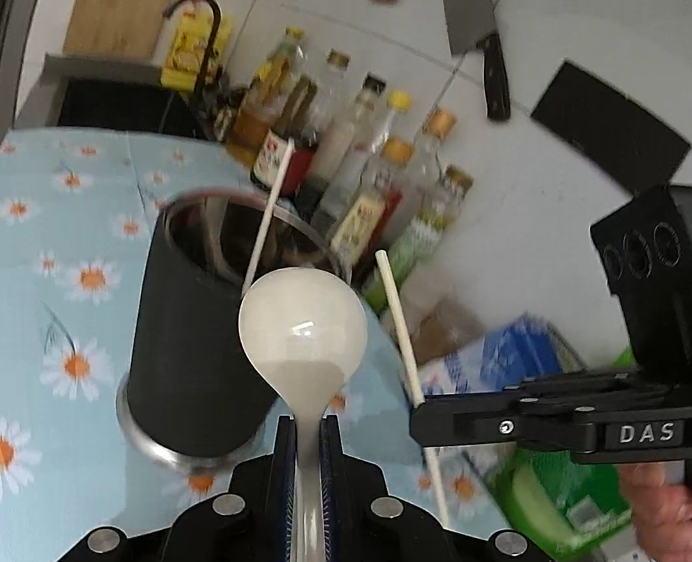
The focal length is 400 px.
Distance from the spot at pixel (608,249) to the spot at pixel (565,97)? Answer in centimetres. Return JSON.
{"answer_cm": 29.2}
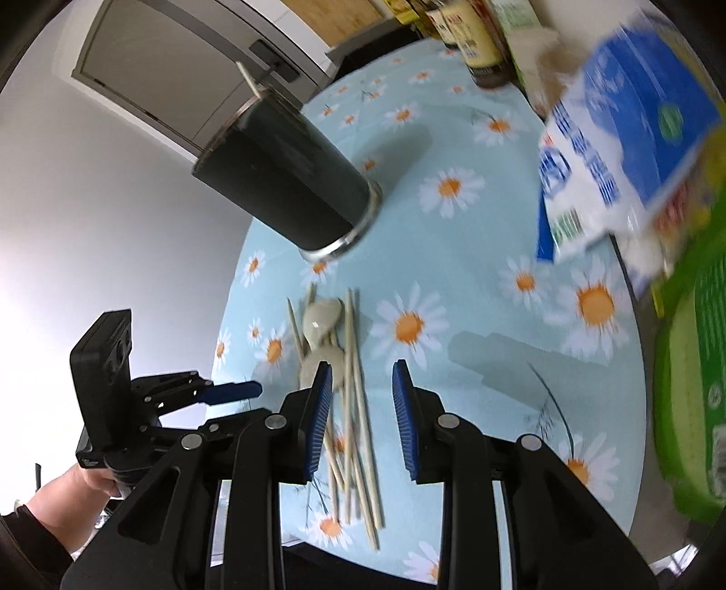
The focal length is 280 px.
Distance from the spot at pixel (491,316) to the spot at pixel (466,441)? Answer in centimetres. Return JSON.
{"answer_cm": 12.1}
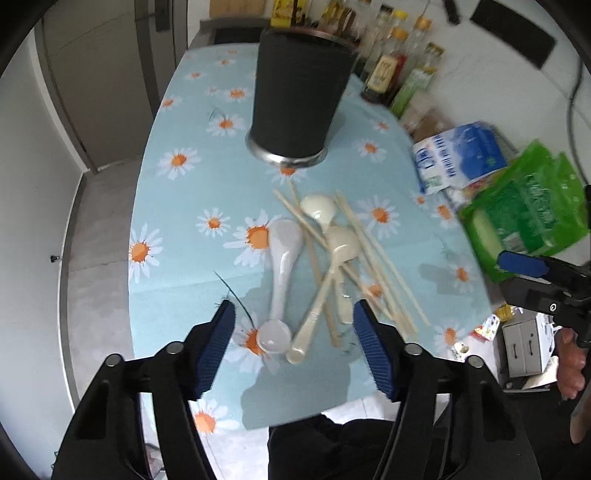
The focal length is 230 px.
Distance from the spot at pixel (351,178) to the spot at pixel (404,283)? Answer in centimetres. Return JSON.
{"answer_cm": 15.6}
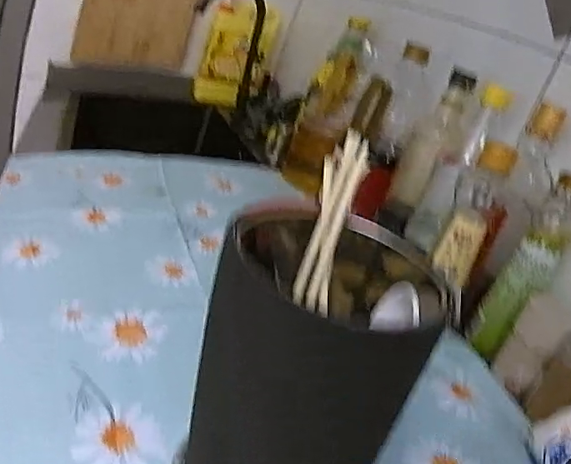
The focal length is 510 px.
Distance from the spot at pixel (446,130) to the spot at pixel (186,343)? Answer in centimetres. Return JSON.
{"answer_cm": 37.7}
